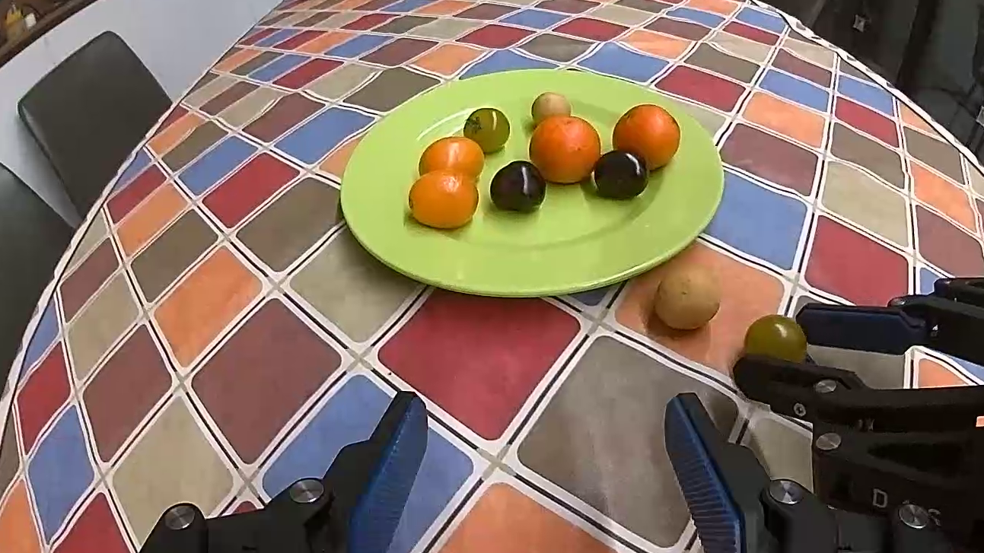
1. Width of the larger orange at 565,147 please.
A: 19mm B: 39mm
B
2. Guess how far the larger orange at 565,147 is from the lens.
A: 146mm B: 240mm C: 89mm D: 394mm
B
